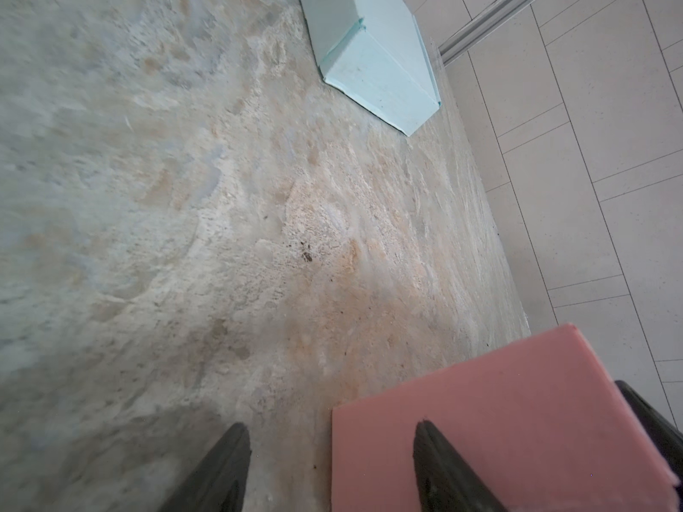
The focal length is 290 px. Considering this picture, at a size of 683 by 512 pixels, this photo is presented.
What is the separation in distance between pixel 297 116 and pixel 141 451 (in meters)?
0.174

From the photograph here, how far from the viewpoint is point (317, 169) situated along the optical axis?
18.4cm

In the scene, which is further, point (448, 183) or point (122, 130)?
point (448, 183)

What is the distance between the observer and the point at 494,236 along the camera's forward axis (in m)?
0.582

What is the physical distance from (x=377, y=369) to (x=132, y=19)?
0.194 meters

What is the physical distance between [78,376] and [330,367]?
0.325ft

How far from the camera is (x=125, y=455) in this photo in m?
0.074

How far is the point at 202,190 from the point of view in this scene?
0.118 m

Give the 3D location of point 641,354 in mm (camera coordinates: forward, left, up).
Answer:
(565, -579, -179)

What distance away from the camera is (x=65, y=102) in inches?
3.55

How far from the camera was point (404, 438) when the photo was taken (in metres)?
0.102

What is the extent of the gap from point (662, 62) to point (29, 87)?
823 millimetres

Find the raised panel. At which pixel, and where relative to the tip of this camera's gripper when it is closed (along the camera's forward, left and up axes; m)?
(489,421), offset (-0.007, -0.048, 0.010)

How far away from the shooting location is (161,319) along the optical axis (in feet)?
0.302

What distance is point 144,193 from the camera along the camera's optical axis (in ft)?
0.328

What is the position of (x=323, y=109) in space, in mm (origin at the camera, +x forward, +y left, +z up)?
(210, 14, 97)

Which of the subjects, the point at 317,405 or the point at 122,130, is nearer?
the point at 122,130

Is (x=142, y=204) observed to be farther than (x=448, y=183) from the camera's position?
No
